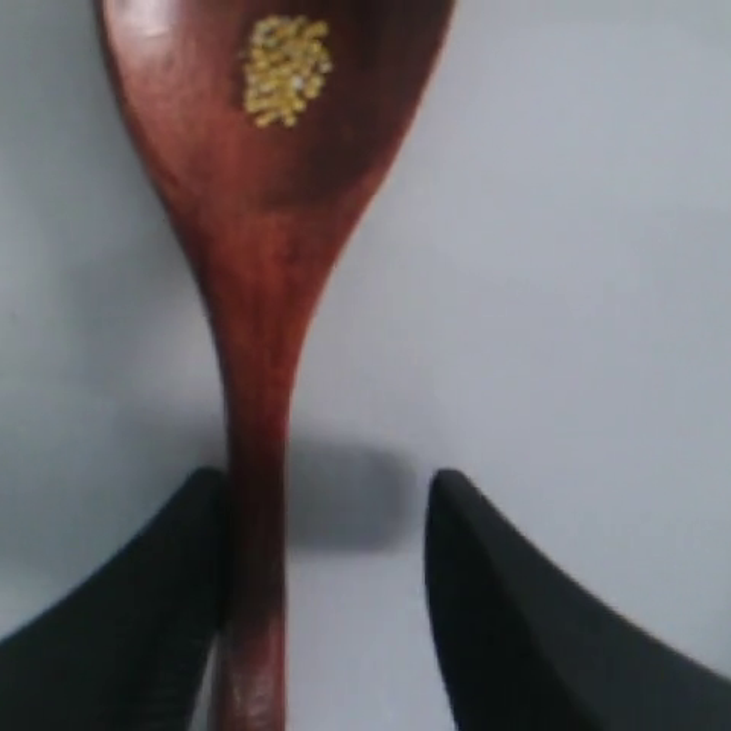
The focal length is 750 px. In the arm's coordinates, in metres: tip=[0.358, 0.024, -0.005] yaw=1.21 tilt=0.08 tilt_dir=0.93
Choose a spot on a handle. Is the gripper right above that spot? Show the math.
Handle: at (256, 457)
Spot straight below the gripper: (325, 509)
Error right in the image ≈ -0.011 m
Error up in the image ≈ 0.020 m
Image right, in the arm's axes = (cos(yaw), sin(yaw)) = (cos(1.21), sin(1.21)) = (0.353, 0.936)
Image up, in the arm's axes = (-sin(yaw), cos(yaw)) = (-0.936, 0.353)
Move = error right · image right + error up · image up = -0.011 · (0.353, 0.936) + 0.020 · (-0.936, 0.353) = (-0.023, -0.003) m
New position = tip + move = (0.358, 0.024) + (-0.023, -0.003) = (0.335, 0.021) m
Length of the move = √((-0.023)² + (-0.003)²) = 0.023 m
Lined up (within 0.02 m)? 0.023 ≥ 0.02, so no
